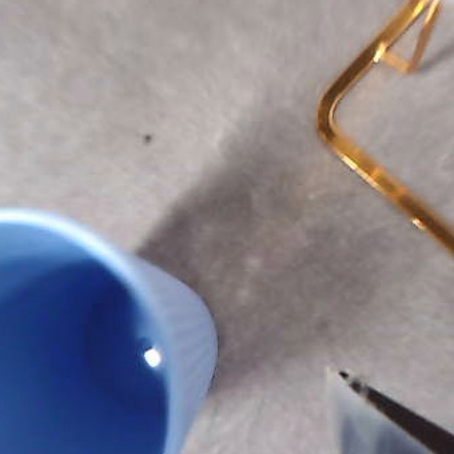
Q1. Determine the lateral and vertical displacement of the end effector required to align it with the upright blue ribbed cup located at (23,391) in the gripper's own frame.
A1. Shift 4.6 cm to the left and 3.6 cm down.

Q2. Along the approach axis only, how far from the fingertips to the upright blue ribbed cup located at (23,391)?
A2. 5.3 cm more.

